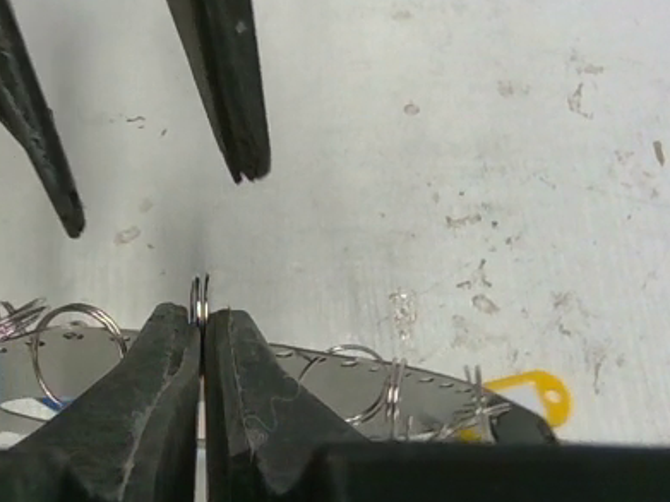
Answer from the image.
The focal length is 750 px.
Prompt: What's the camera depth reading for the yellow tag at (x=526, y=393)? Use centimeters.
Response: 30.3

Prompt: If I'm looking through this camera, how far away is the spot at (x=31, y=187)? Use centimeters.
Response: 32.8

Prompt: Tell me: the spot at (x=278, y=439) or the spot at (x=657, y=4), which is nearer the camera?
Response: spot at (x=278, y=439)

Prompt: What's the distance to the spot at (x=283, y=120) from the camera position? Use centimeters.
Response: 35.2

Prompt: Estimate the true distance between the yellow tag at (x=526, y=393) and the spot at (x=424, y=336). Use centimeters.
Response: 4.4

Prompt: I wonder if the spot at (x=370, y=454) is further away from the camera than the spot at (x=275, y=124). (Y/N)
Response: N

